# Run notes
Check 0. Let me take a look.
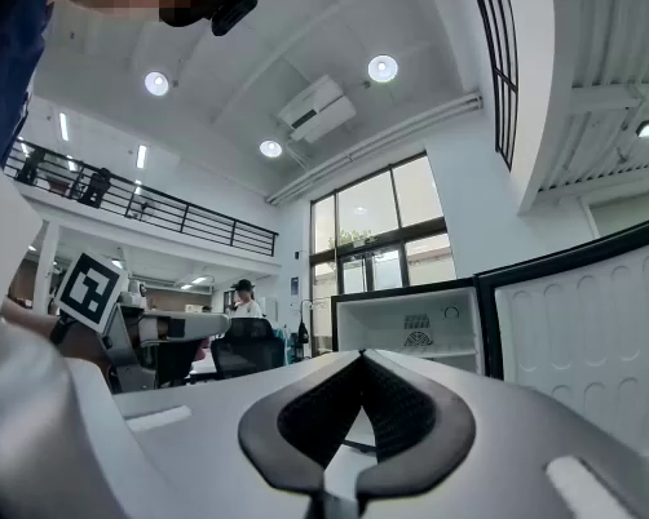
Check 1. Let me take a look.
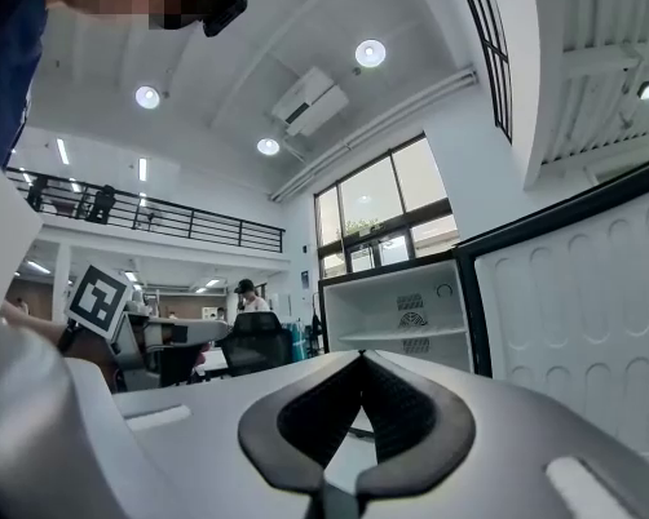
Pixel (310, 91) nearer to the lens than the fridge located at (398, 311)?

no

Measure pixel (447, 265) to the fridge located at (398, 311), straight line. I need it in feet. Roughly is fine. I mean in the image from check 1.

Roughly 1ft in a straight line.

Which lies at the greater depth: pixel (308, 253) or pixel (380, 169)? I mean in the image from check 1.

Pixel (308, 253) lies farther out.

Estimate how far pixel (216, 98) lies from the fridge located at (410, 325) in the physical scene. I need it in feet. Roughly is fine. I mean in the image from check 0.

Approximately 17ft.

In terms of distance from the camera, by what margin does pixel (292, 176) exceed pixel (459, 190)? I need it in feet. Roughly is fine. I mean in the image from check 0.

8ft behind.

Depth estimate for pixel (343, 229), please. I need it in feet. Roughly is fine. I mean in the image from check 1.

The camera is 15ft from pixel (343, 229).

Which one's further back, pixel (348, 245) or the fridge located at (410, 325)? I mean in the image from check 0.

Pixel (348, 245) is the more distant one.

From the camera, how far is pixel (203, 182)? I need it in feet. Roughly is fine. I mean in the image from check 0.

It's 14ft away.

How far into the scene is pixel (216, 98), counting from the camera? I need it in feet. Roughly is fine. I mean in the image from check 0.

Approximately 11ft.

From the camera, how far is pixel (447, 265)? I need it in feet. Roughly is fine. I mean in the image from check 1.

1ft or so.

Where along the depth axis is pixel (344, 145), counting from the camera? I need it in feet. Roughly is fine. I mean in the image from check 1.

I'd estimate 12ft.

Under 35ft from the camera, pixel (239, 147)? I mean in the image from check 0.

yes

